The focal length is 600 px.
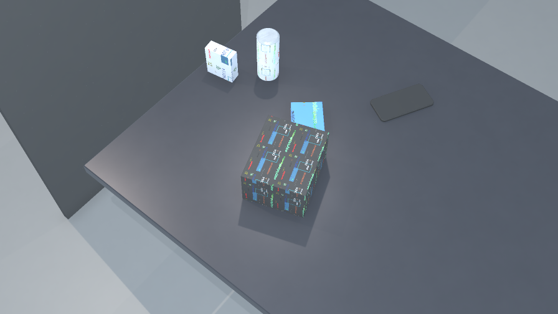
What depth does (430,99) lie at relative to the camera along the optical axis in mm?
1439

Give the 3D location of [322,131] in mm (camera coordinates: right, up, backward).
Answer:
(93, 54, -1278)

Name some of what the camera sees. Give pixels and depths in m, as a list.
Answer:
- can [268, 54]: 1.391 m
- box [284, 166]: 1.230 m

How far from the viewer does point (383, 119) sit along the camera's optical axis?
140.5cm

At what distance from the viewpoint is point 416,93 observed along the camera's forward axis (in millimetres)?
1450

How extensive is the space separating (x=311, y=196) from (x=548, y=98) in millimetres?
649

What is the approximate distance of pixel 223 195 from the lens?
1298 millimetres

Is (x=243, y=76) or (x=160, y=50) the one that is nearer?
(x=243, y=76)

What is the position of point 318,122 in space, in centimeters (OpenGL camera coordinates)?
(9.0, 7.9, -137.5)

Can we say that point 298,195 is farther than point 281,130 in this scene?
No

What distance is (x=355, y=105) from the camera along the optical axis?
56.57 inches

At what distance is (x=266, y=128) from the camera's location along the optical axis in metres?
1.281

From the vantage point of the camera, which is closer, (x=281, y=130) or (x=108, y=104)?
(x=281, y=130)

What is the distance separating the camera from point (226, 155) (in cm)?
135.4

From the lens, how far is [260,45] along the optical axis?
1.377m

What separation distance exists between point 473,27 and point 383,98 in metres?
1.196

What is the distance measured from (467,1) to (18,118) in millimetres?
1843

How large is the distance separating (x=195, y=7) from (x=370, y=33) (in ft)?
1.957
